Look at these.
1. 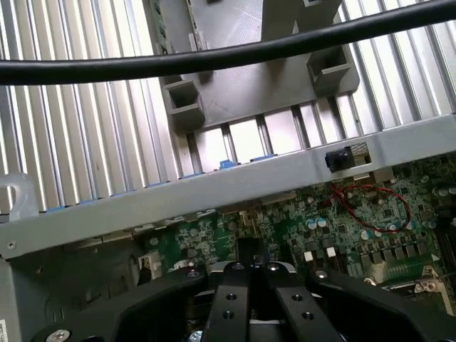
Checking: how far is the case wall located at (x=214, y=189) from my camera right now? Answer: Approximately 0.130 metres.
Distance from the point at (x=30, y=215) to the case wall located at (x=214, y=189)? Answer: 0.120 metres or so.
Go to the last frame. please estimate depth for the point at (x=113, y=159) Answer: It's 0.314 metres away.
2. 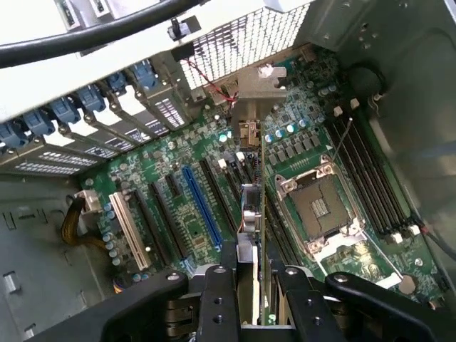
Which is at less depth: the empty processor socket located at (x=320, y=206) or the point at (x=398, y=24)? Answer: The nearer one is the point at (x=398, y=24).
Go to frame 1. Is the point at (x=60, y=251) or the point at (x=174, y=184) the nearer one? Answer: Should be the point at (x=174, y=184).
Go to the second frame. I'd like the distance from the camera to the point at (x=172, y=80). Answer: 0.210 metres from the camera.
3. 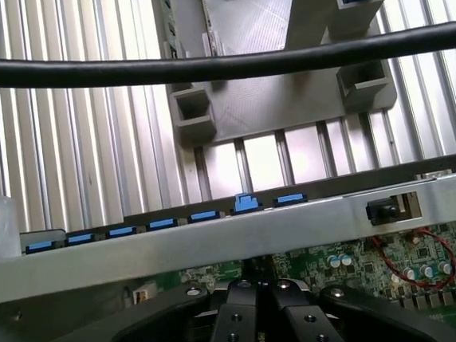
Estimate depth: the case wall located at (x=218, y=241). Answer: About 0.121 metres from the camera.
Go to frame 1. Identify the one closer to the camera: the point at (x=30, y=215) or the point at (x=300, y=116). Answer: Pretty sure it's the point at (x=30, y=215).
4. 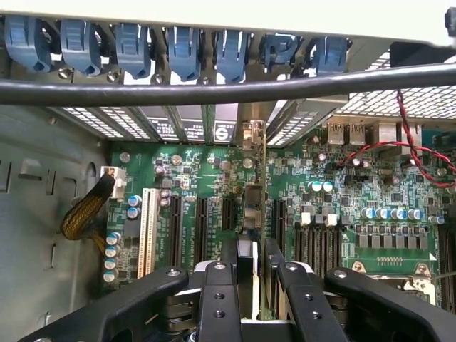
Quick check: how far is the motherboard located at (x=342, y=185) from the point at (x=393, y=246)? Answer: Best guess: 0.064 metres.
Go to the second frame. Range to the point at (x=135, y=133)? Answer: It's 0.269 metres away.
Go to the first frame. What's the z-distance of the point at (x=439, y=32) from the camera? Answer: 0.297 metres.
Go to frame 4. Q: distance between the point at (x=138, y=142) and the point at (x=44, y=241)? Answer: It comes to 0.103 metres.
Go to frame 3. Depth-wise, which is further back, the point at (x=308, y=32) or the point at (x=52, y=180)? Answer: Looks like the point at (x=52, y=180).
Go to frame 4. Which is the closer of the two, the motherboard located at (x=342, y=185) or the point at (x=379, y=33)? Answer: The point at (x=379, y=33) is the nearer one.
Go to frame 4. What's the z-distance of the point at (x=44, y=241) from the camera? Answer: Its depth is about 0.154 metres.
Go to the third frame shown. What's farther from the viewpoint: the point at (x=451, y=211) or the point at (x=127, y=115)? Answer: The point at (x=127, y=115) lies farther out.
